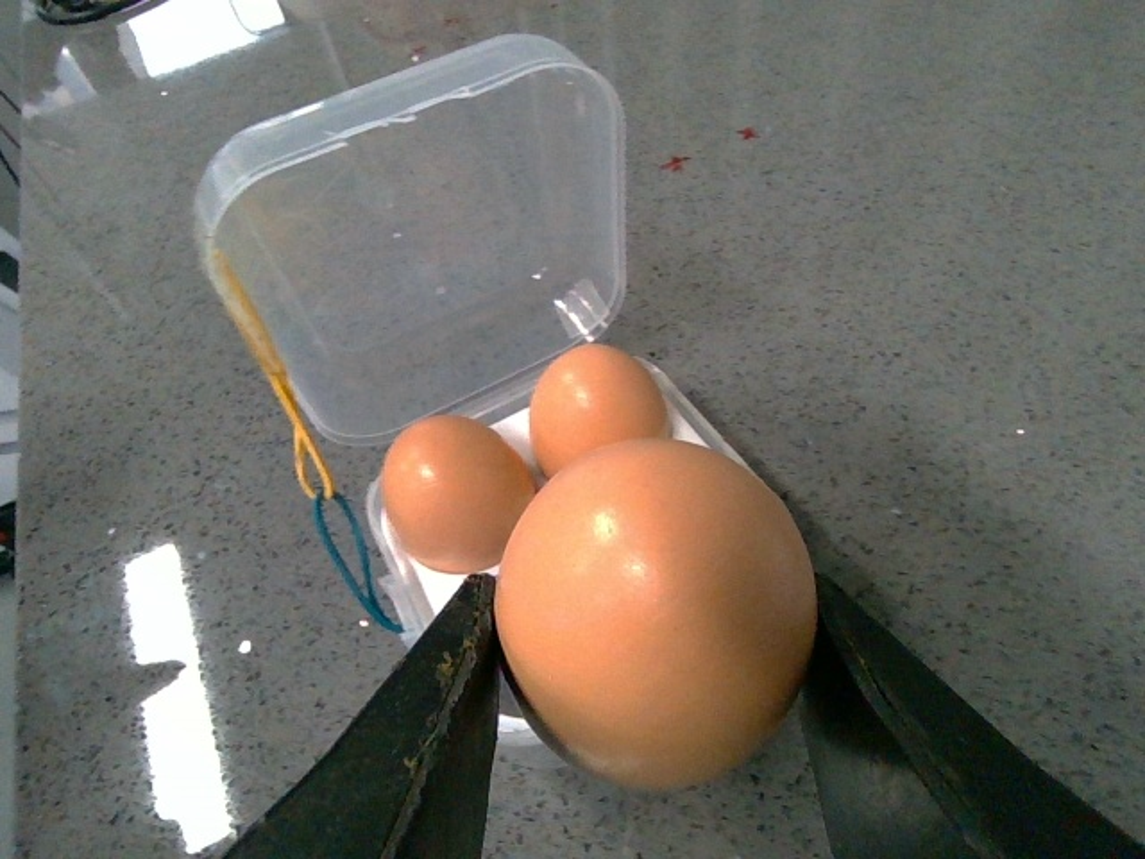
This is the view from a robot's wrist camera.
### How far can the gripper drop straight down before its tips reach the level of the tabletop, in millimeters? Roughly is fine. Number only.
110

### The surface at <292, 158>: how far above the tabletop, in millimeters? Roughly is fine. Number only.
135

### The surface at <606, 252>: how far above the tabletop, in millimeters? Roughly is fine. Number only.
75

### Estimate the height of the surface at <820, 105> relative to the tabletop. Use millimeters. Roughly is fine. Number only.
0

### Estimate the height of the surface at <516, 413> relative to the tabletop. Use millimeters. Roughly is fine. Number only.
38

